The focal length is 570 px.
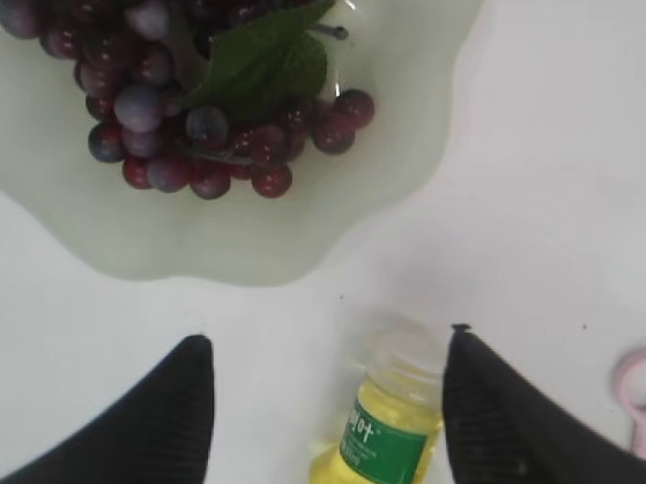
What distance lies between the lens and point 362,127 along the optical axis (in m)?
0.270

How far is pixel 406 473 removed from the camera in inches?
9.80

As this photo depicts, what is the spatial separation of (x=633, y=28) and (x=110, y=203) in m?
0.260

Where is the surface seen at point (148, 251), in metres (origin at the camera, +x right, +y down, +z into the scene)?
(-0.089, 0.005, 0.290)

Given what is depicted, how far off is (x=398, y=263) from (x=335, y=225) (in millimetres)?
36

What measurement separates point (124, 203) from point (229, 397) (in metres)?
0.114

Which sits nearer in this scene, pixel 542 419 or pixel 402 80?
pixel 542 419

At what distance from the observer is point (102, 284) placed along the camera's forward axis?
11.61 inches

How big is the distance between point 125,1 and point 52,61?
0.208ft

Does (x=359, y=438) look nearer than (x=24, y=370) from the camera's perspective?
Yes

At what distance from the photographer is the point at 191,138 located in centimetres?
24.0

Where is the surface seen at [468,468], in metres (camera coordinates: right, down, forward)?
(0.026, 0.041, 0.104)

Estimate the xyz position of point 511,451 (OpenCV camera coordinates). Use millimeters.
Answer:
(27, 30, 84)

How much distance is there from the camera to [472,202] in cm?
27.4

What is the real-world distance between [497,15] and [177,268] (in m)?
0.196

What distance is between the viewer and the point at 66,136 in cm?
25.7

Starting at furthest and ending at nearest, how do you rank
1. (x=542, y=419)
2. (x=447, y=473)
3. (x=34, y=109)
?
(x=447, y=473) > (x=34, y=109) > (x=542, y=419)

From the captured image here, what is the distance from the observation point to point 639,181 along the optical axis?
26.7cm

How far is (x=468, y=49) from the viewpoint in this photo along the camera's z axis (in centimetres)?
26.2

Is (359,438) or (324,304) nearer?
(359,438)

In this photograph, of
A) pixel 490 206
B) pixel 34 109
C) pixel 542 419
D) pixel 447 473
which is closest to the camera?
pixel 542 419

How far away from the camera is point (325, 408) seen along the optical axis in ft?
0.976

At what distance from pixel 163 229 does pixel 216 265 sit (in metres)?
0.032
